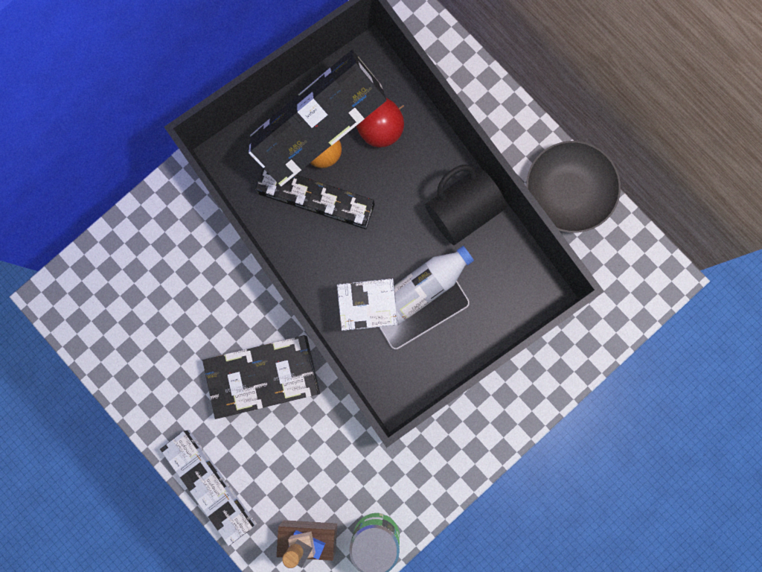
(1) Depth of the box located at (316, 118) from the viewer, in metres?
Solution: 1.18 m.
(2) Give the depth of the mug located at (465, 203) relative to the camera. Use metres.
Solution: 1.24 m.
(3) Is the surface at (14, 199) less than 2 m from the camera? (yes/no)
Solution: Yes.
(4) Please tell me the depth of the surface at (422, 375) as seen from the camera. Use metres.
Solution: 1.30 m.
